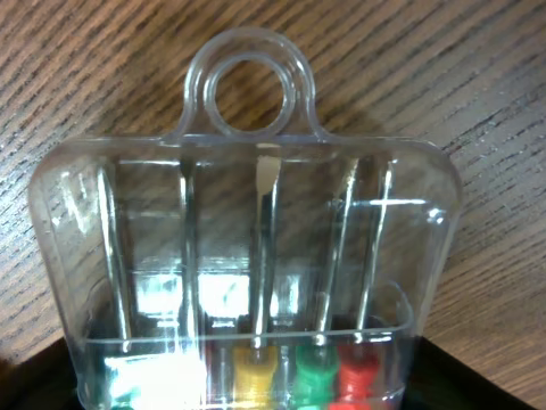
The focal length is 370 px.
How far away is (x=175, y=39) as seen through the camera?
0.217 ft

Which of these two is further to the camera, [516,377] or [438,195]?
[516,377]

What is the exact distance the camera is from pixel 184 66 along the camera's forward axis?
0.068m

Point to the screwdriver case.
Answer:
(250, 228)

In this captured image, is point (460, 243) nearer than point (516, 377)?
Yes

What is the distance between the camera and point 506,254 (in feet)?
0.310

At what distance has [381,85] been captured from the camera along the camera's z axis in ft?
0.241

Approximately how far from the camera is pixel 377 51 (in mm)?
71

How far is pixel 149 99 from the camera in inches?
2.77

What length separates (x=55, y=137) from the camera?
2.81 inches

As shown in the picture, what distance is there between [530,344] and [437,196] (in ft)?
0.198

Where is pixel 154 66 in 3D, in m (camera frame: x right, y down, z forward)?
(-0.022, -0.026, 0.068)

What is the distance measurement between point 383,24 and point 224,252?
0.171 ft

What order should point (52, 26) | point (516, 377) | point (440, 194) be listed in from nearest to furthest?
1. point (52, 26)
2. point (440, 194)
3. point (516, 377)

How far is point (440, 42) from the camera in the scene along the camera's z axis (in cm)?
7.1

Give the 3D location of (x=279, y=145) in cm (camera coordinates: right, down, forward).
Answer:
(0.1, -1.2, 7.1)

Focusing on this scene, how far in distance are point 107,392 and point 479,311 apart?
0.308ft

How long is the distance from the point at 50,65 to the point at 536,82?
0.094 metres
